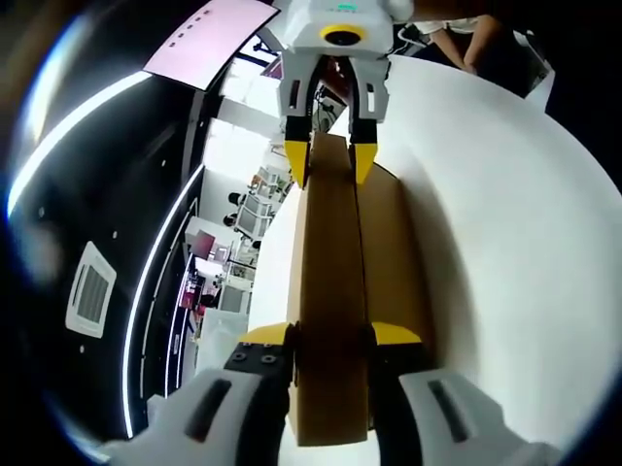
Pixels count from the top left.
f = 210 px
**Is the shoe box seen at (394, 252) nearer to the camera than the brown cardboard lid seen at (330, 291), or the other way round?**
the brown cardboard lid

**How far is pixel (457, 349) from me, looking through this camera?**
0.13 m

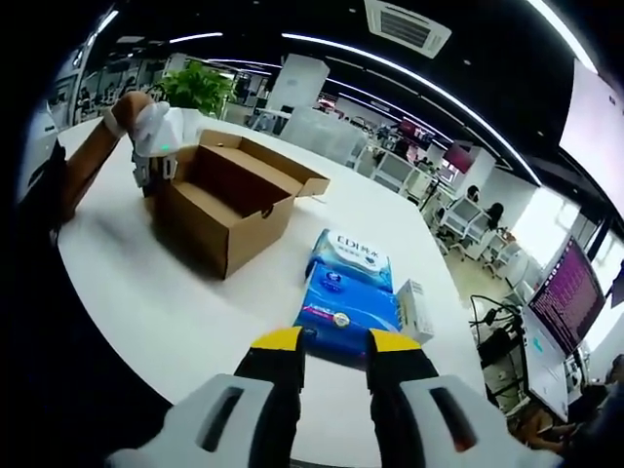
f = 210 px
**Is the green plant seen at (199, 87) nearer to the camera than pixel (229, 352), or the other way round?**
pixel (229, 352)

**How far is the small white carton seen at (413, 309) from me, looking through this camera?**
0.28 m

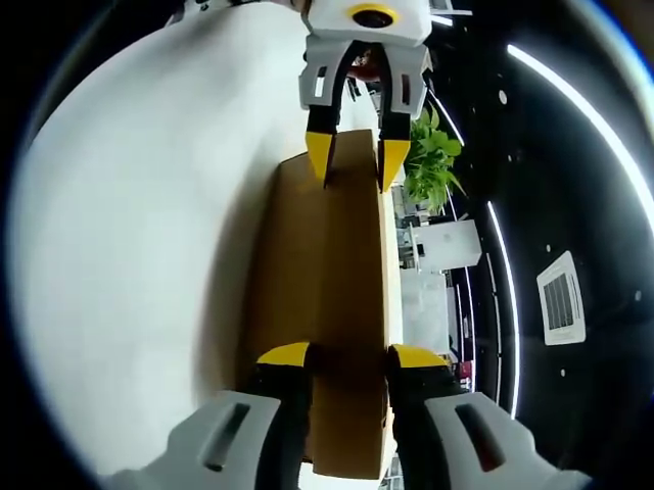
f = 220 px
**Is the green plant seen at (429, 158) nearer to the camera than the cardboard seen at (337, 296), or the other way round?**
the cardboard

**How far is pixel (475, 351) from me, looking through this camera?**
4.42 m

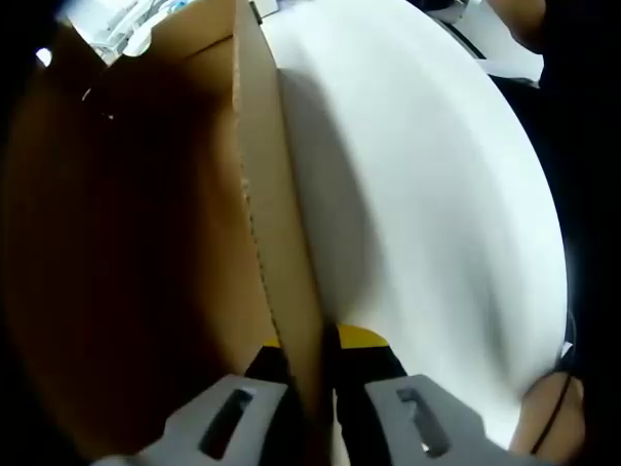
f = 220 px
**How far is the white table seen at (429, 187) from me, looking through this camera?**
0.12 m

